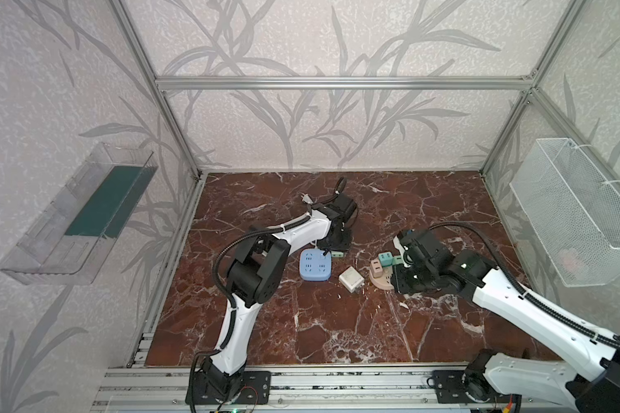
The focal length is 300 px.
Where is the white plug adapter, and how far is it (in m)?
(351, 278), 0.915 m
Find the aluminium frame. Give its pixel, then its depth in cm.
(262, 388), 74.7 cm
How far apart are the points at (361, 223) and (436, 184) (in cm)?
36.4
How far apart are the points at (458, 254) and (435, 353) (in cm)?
39.1
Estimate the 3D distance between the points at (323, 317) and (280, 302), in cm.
13.4
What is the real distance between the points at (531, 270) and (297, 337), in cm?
79.4
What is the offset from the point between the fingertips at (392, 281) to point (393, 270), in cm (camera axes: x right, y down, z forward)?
-1.6, -5.0, -9.1
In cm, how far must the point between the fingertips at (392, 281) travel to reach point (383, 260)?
12.4
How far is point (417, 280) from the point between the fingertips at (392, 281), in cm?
14.4
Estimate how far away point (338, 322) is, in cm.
86.1
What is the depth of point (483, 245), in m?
1.023
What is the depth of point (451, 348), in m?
0.813
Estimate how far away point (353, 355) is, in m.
0.806
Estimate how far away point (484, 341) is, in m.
0.830
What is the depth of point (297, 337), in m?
0.833
